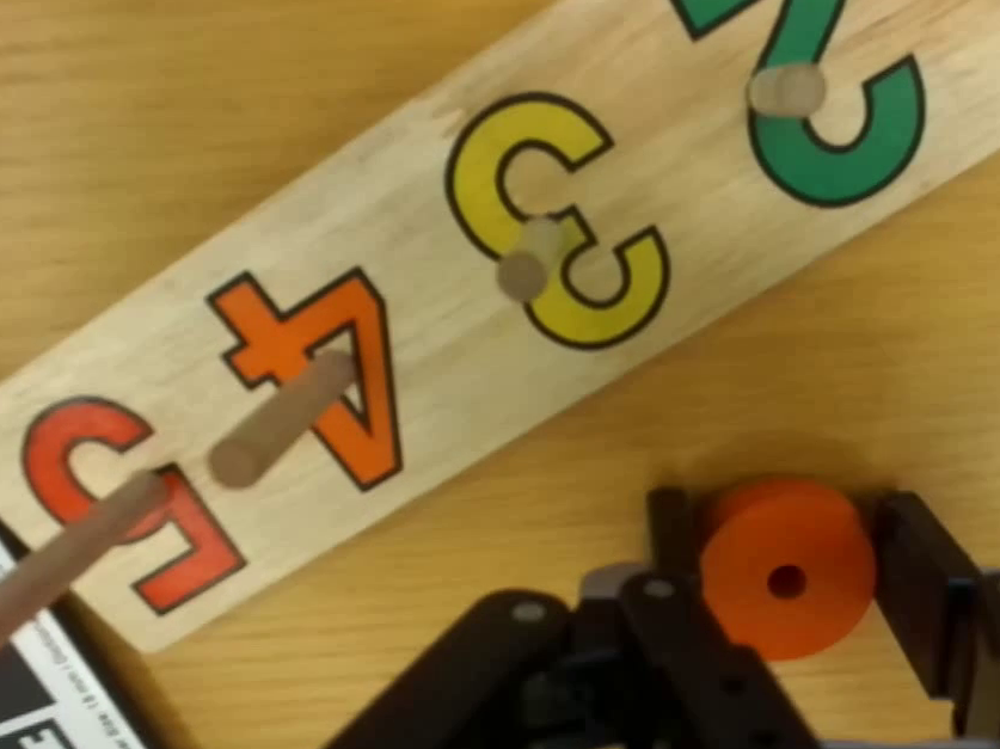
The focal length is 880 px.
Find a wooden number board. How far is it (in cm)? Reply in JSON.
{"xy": [589, 128], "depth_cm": 13.2}
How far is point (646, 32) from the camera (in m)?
0.128
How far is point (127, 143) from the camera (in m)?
0.143
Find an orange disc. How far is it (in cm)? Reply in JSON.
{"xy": [791, 564], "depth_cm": 15.9}
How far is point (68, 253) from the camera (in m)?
0.149
